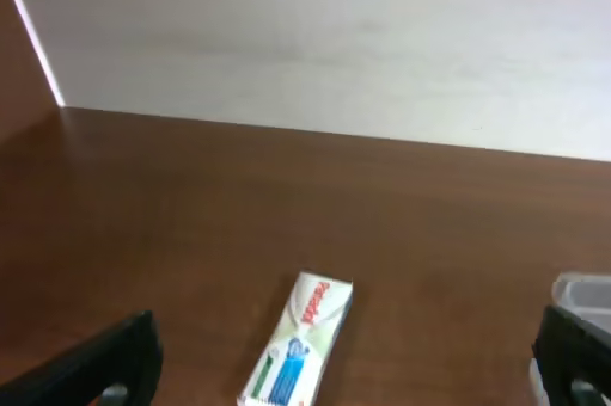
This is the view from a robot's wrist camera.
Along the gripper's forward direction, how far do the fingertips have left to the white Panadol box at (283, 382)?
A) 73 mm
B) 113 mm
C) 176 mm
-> B)
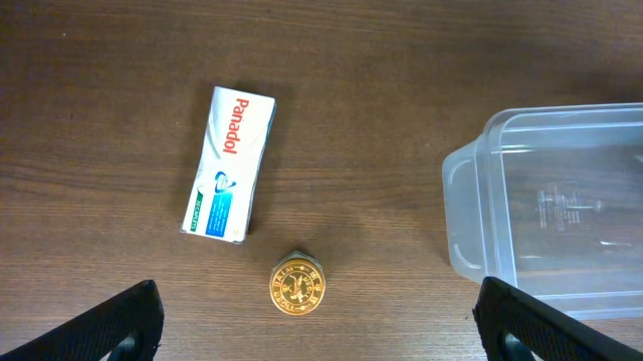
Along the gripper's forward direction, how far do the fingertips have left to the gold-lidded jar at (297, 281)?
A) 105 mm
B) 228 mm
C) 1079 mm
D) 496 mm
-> A)
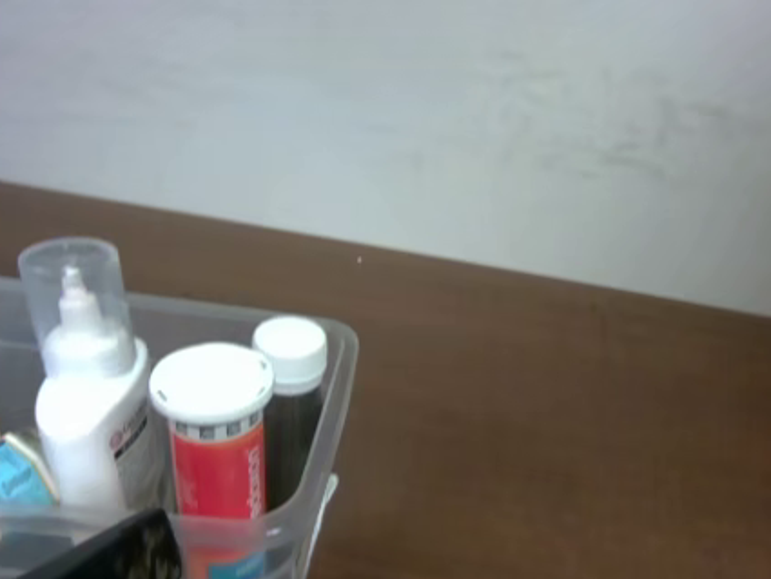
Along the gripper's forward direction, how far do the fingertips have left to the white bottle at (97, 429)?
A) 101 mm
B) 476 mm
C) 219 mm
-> A)
